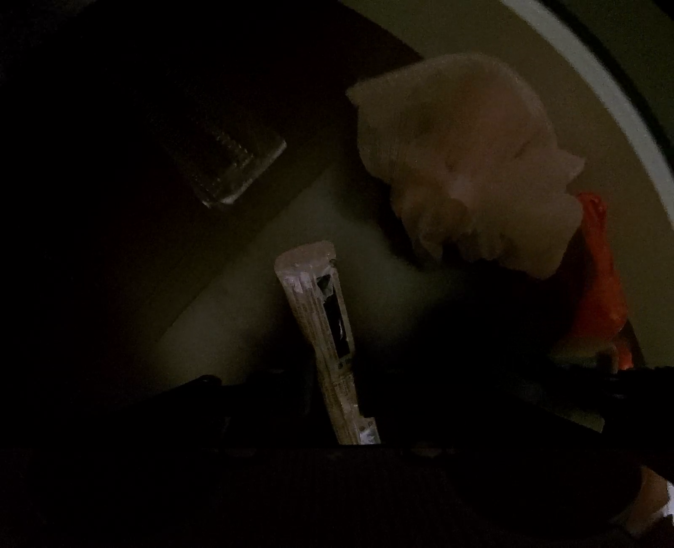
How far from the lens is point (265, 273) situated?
0.208 metres

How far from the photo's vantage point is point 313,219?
0.210 metres

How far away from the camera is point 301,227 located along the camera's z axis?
209mm

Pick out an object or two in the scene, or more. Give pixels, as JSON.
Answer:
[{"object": "slim sachet wrapper", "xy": [324, 333]}, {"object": "crumpled white paper towel", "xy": [459, 156]}]

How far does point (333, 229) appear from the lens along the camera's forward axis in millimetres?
211

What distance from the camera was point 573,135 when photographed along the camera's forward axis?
0.183m

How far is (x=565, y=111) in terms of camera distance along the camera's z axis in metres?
0.174

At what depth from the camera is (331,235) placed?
211mm

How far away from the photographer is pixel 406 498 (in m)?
0.048
